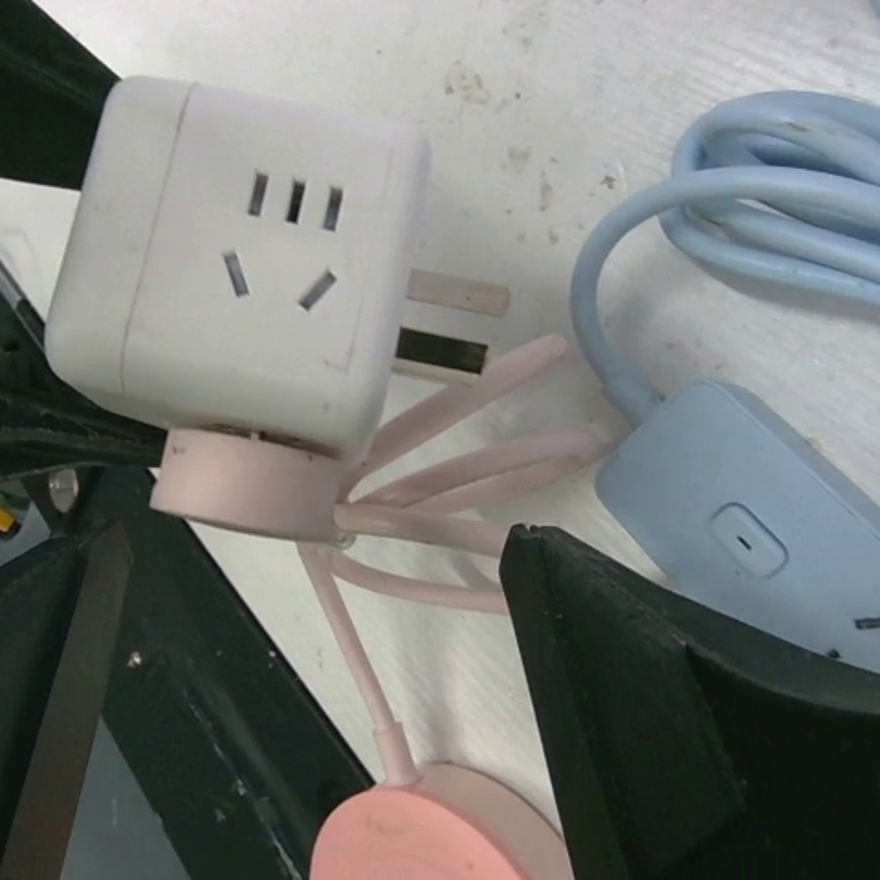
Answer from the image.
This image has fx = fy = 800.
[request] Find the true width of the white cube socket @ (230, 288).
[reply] 5.5 centimetres.
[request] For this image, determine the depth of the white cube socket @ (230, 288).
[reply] 12.7 centimetres.
